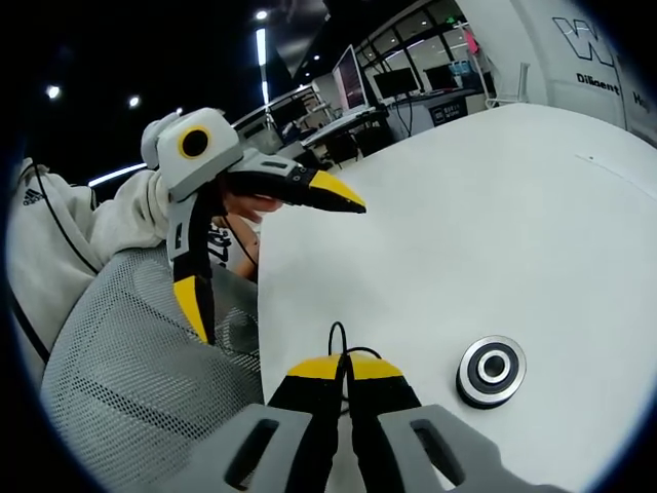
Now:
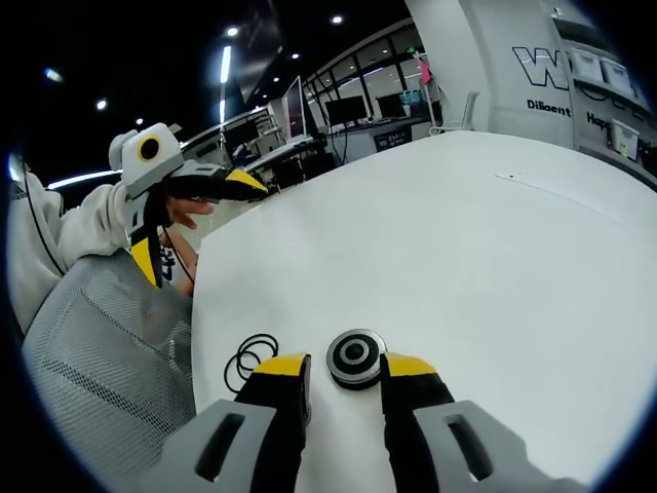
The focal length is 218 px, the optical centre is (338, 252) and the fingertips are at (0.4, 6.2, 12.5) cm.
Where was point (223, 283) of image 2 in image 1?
[288, 269]
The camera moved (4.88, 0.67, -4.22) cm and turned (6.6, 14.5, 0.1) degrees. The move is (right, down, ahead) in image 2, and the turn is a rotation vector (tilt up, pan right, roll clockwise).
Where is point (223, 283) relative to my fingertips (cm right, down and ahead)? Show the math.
Same point in image 1: (288, 269)
Lens distortion: too large to triangulate
Estimated depth: about 29.2 cm
Right of the camera: about -17.3 cm
Down from the camera: about 4.8 cm
Offset = (right, down, depth) - fingertips = (-17.3, 4.8, 29.2) - (0.4, 6.2, 12.5) = (-17.7, -1.4, 16.7) cm
Is that point where the fingertips would close? no
